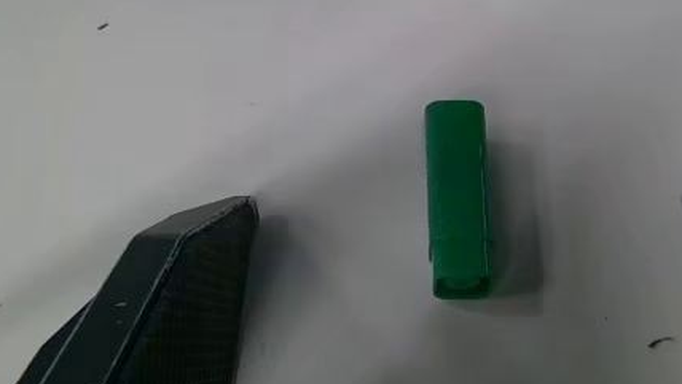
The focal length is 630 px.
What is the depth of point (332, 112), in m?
0.123
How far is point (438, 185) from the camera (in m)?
0.099
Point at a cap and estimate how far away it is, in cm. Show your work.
Position in the image: (458, 198)
Endpoints: (453, 101), (463, 299)
Span in the image = sqrt((463 - 453)^2 + (299 - 101)^2) = 198 px
Real span: about 3.3 cm
Depth = focal length * real span / span in the image = 630 * 3.3 / 198 = 10.5 cm
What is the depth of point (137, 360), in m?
0.063
